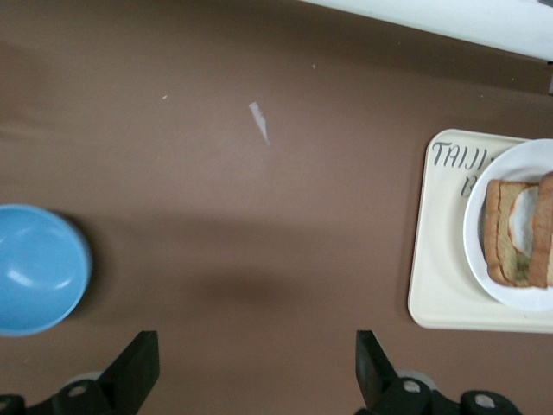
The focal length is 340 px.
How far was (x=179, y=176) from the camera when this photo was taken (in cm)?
40.3

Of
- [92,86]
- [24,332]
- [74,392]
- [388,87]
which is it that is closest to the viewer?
[74,392]

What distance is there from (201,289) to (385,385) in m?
0.334

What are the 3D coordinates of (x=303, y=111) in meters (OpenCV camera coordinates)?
(0.030, -0.125, 0.416)

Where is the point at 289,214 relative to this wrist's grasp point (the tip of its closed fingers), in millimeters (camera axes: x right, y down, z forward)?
(24, -58, 258)

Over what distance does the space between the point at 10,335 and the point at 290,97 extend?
401mm

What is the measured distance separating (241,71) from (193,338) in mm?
335

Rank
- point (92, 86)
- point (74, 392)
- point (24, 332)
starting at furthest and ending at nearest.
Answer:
point (92, 86) → point (24, 332) → point (74, 392)

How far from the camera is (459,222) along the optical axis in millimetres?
453

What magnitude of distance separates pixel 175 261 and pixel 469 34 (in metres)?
0.480

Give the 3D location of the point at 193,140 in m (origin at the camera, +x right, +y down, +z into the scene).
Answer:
(-0.104, -0.085, 0.402)

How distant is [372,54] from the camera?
0.421 metres

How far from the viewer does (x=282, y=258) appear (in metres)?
0.425

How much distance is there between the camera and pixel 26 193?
15.05 inches

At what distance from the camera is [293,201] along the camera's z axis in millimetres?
422

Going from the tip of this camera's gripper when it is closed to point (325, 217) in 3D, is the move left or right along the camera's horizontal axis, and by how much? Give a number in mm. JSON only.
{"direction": "right", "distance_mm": 69}

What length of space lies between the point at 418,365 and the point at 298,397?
17.1cm

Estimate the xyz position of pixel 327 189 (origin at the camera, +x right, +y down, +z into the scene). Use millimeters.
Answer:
(61, -28, 426)

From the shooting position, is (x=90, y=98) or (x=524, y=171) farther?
(x=524, y=171)

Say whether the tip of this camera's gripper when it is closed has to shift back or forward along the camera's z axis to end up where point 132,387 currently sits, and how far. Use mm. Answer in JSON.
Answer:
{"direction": "back", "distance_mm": 40}

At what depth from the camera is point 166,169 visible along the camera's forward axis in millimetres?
400

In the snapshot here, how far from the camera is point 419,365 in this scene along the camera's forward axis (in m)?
0.459

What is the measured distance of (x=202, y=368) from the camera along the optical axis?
42.2 cm

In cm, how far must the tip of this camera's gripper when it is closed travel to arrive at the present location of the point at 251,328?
27.7

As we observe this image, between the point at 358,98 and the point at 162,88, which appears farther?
the point at 358,98

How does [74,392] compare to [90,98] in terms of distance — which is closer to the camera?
[74,392]

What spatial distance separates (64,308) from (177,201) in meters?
0.170
